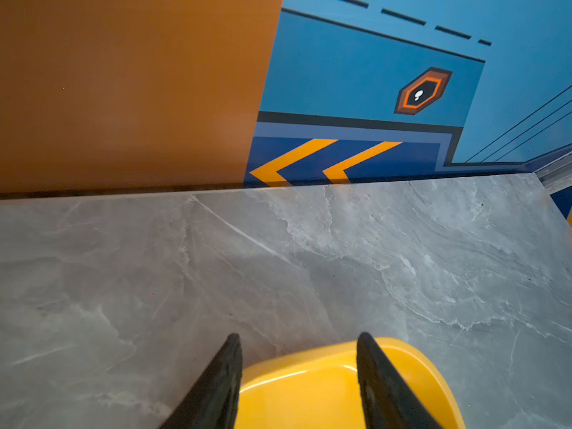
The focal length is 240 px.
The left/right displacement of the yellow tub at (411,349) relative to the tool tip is 72 mm to the right.
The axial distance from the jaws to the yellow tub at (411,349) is 38 mm.
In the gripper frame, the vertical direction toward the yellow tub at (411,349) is down.
